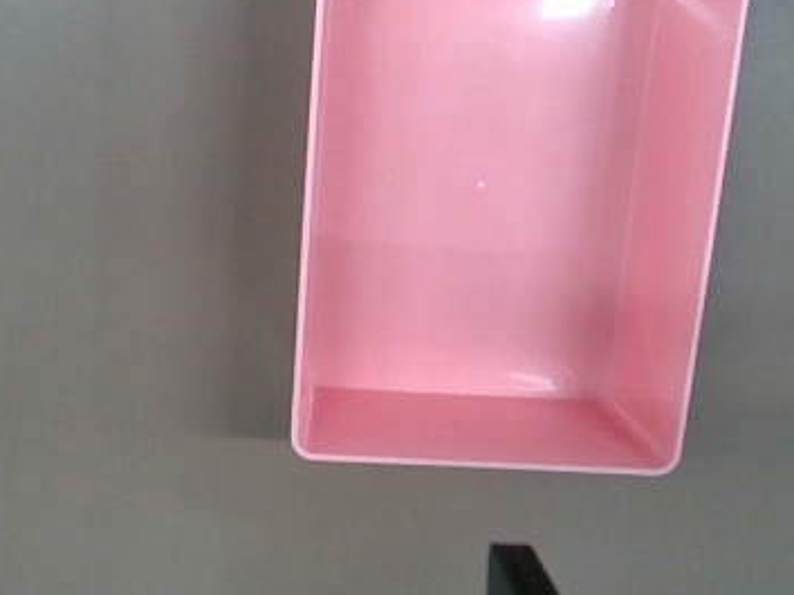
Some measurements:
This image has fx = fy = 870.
bin pixel - 483,432
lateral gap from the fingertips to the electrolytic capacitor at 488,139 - No electrolytic capacitor in view.
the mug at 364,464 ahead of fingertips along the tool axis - Not in frame.
